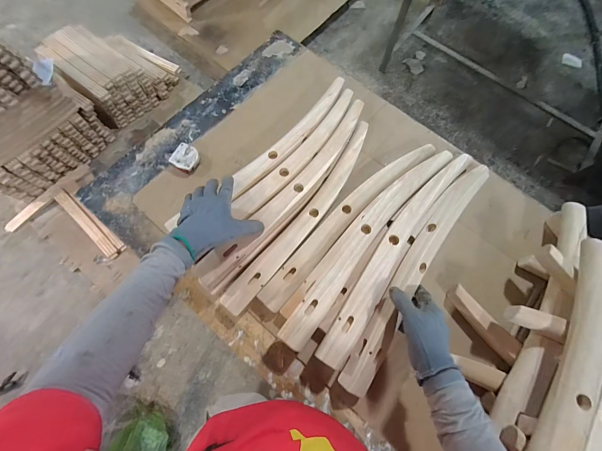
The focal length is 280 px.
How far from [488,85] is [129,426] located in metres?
2.56

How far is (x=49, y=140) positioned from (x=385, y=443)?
1.51m

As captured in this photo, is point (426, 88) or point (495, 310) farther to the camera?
point (426, 88)

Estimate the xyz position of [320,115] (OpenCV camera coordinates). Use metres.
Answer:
(0.039, -0.219, 0.563)

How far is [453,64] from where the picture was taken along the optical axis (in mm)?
1837

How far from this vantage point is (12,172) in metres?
1.12

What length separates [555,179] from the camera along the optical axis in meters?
1.50

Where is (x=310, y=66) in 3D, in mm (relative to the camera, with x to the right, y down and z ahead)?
(23, -375, 668)

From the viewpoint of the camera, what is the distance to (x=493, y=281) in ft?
1.73

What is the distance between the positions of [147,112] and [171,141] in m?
1.07

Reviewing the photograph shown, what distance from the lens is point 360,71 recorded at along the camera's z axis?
1.78 m

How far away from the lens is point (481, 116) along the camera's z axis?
1.71m

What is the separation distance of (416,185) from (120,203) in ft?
1.85

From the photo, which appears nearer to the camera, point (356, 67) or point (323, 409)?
point (323, 409)

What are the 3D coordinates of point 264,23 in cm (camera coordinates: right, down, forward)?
(-20.9, -115.7, 162.6)

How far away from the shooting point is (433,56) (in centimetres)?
184.4

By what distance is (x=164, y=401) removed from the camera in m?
1.14

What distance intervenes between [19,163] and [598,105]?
297.0 cm

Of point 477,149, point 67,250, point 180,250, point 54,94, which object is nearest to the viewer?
point 180,250

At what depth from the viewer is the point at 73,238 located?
1243mm

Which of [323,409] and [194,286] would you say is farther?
[194,286]

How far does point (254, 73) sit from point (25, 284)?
1.46 metres

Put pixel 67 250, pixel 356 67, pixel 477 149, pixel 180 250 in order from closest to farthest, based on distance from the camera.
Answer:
pixel 180 250 < pixel 67 250 < pixel 477 149 < pixel 356 67
